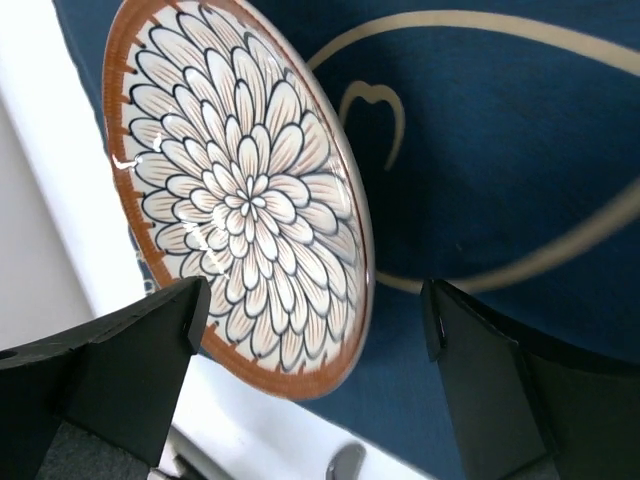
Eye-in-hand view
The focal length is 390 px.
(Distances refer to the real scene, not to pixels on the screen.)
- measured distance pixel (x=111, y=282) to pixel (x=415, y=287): 18.1 inches
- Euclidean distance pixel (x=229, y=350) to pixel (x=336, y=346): 3.7 inches
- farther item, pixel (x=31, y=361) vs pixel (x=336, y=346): pixel (x=336, y=346)
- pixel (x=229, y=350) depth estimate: 9.6 inches
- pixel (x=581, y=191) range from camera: 4.5 inches
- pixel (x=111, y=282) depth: 19.7 inches
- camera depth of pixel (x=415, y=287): 6.6 inches
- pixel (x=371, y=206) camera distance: 6.7 inches
